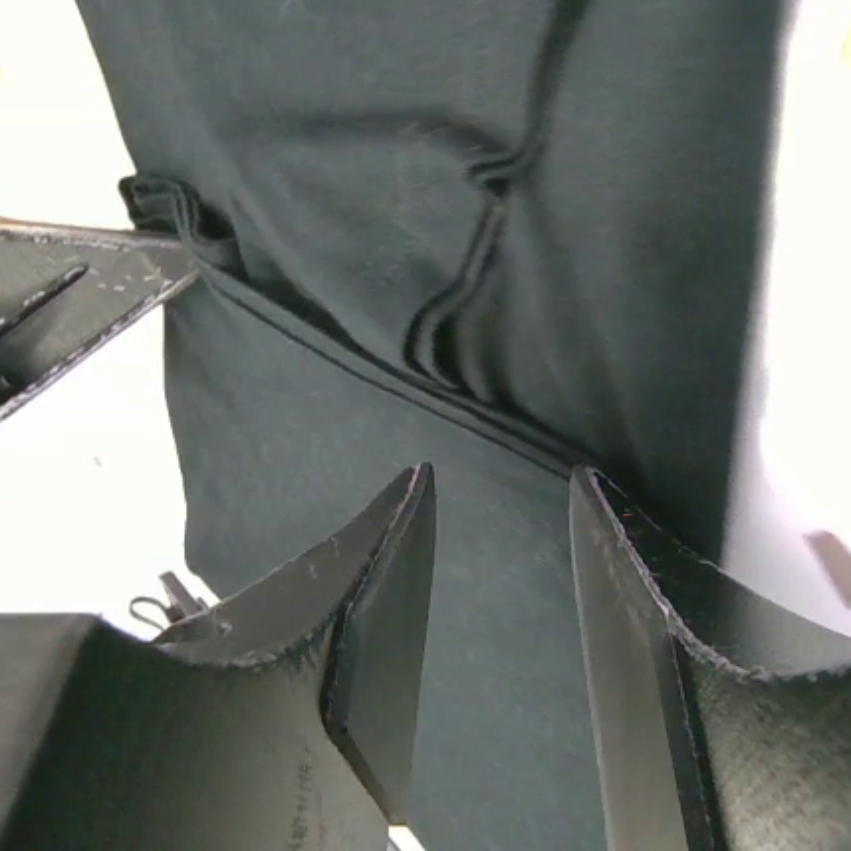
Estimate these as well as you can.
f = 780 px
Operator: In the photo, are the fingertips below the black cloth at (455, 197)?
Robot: yes
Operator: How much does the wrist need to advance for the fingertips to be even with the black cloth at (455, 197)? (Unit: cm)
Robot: 4.0 centimeters
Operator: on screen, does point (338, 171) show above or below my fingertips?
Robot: above
